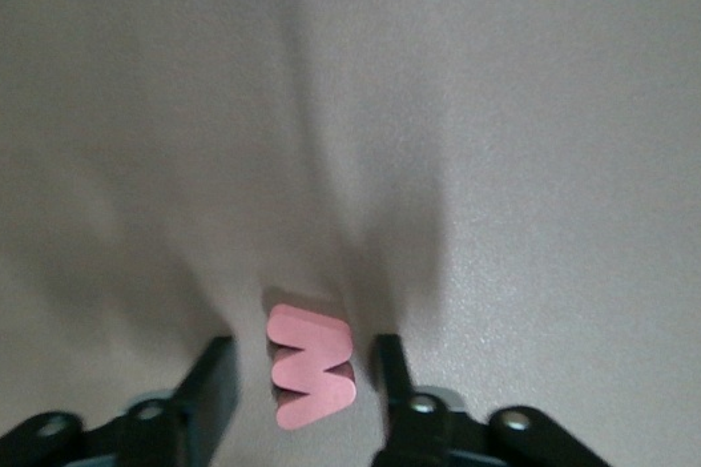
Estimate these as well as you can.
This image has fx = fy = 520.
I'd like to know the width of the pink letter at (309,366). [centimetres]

2.4 centimetres

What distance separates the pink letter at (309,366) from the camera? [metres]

0.151 metres

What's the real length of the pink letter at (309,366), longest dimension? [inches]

1.3 inches

